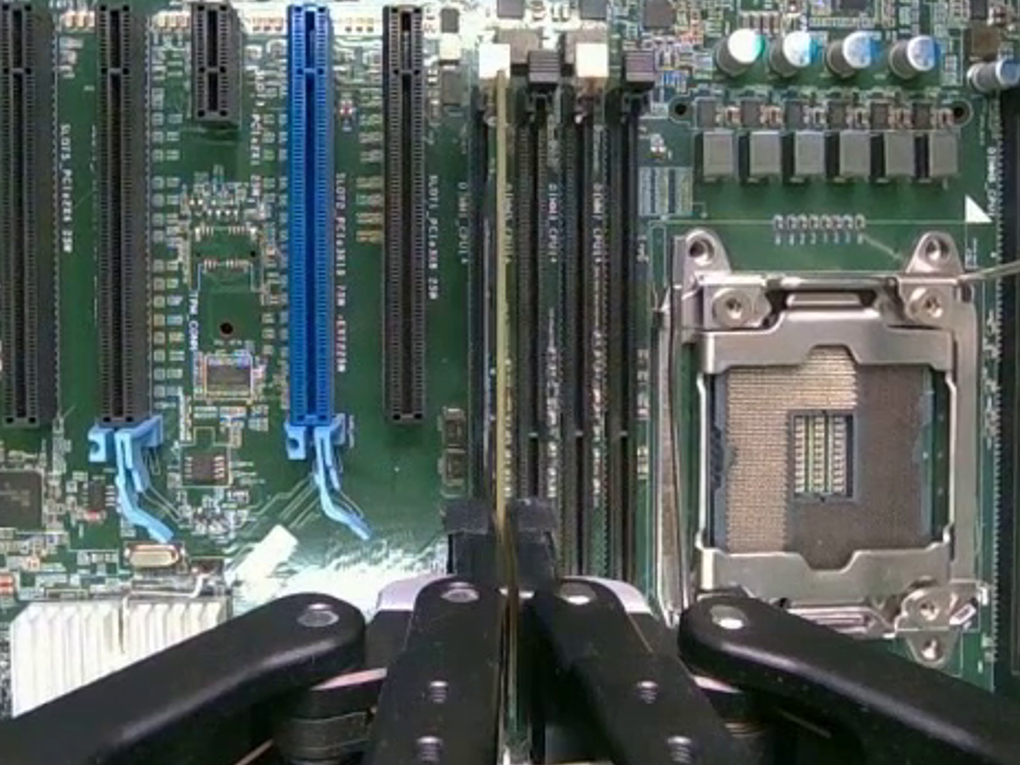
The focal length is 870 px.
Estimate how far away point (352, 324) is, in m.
0.194
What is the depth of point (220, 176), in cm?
19.2
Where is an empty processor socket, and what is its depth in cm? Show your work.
Position in the image: (823, 456)
Endpoints: (698, 443), (979, 436)
Size in pixels = sqrt((979 - 698)**2 + (443 - 436)**2) = 281 px
Real size ~ 6.8 cm
Distance = focal length * real size / size in pixels = 870 * 6.8 / 281 = 21.1 cm
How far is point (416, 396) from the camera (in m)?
0.191
